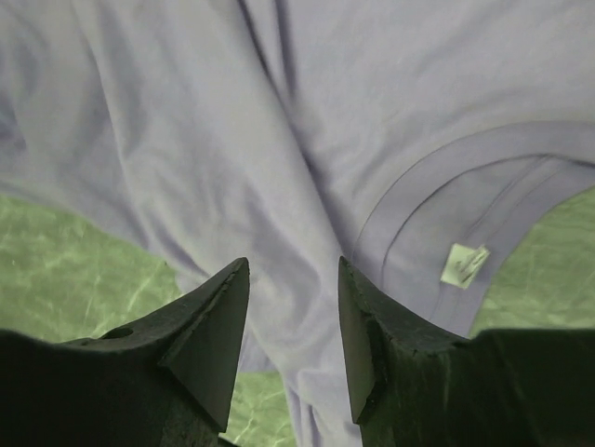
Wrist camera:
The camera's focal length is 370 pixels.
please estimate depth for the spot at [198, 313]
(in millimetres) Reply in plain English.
Close to 89 millimeters.

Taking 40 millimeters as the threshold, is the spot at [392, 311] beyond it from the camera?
Yes.

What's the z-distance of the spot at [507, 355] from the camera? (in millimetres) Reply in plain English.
It's roughly 32 millimeters from the lens.

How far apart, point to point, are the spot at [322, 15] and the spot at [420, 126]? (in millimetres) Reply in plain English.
It comes to 90 millimeters.

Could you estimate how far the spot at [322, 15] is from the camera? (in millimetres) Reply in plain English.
The depth is 219 millimeters.

